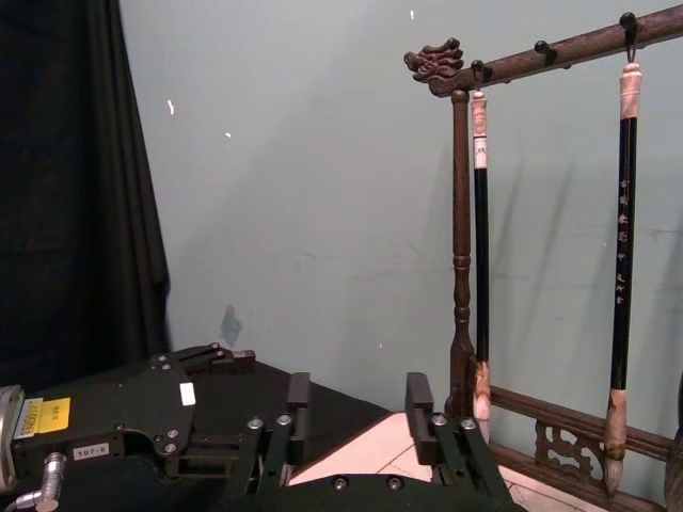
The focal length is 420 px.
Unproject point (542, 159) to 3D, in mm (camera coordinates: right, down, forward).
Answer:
(181, -86, 372)

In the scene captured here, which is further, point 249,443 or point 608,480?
point 608,480

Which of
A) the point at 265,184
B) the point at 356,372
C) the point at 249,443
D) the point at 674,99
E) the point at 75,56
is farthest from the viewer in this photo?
the point at 75,56

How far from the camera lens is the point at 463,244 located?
1.027 ft

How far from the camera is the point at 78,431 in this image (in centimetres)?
24.0

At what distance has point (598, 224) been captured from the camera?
34.8 cm

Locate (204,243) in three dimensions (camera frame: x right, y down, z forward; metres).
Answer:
(-0.253, -0.023, 0.790)

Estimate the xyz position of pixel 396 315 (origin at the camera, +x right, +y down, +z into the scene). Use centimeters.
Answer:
(6.9, 7.1, 50.4)

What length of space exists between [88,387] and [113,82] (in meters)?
0.788

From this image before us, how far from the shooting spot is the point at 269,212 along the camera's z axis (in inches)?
25.50

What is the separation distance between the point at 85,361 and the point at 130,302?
0.148 metres

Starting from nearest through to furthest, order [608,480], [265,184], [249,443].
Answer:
[249,443]
[608,480]
[265,184]

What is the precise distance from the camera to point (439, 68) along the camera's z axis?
317 millimetres

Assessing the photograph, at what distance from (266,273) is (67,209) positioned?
0.456 metres

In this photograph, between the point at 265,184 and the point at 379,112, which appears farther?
the point at 265,184

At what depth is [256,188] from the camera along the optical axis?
660mm

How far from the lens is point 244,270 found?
0.710 metres

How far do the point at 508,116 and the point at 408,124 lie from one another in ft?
0.373

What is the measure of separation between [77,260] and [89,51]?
0.420 metres

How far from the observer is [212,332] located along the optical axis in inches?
32.02

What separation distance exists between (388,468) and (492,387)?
146 mm

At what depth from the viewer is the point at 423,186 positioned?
0.463 meters

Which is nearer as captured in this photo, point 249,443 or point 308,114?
point 249,443
